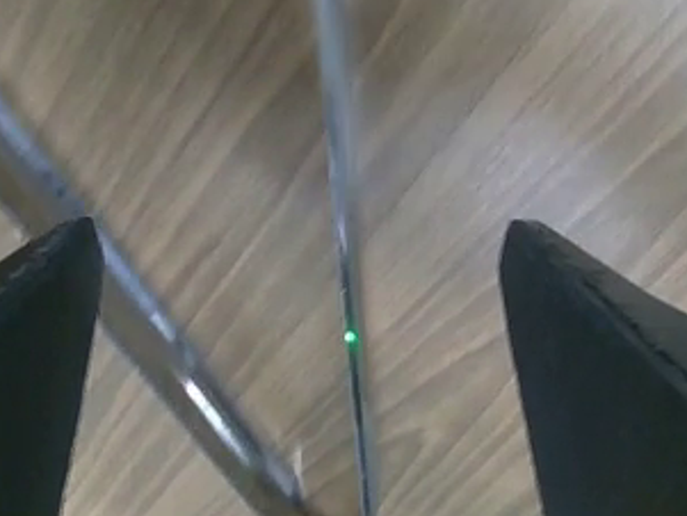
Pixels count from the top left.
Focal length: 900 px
From the camera, how far is the spot at (400, 316)?
The depth of the spot at (400, 316) is 0.207 m.
How far is the spot at (366, 355) from me, looking through this camera?
Looking through the camera, the spot at (366, 355) is about 0.212 m away.
Is the spot at (334, 227) nearer than 0.3 m to the camera or not?
Yes.
Depth reading at the spot at (39, 163)?
Seen from the camera, the spot at (39, 163) lies at a depth of 0.194 m.
In this picture, how far from the camera is the spot at (220, 3)?
Looking through the camera, the spot at (220, 3) is about 0.176 m away.
